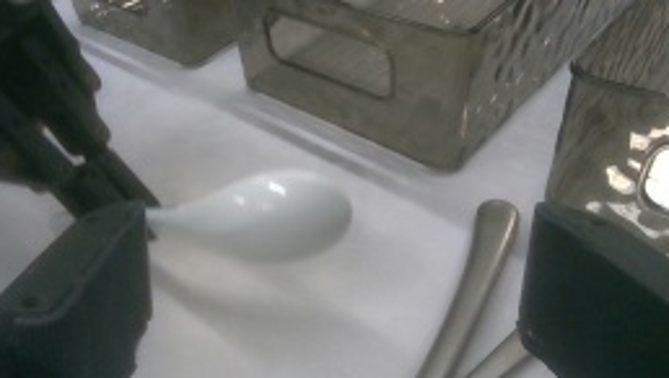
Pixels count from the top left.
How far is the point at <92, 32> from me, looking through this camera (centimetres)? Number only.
43.0
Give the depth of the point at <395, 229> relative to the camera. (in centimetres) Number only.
26.0
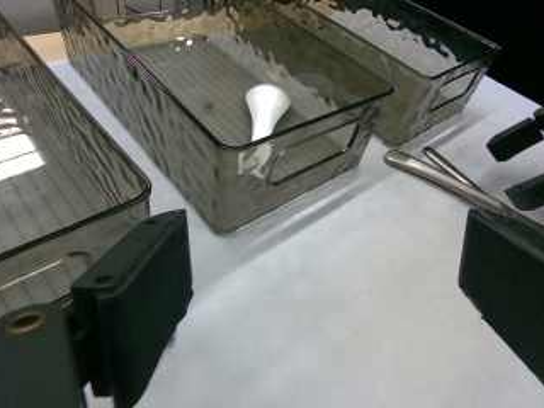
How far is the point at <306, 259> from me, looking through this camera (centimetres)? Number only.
24.8
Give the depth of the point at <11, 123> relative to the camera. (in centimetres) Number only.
28.8
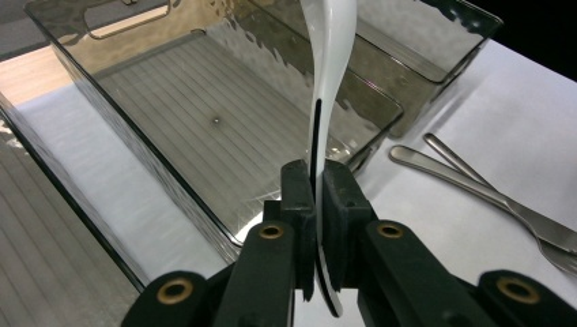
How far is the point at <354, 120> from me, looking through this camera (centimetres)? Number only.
25.4
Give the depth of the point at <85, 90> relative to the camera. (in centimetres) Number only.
25.0
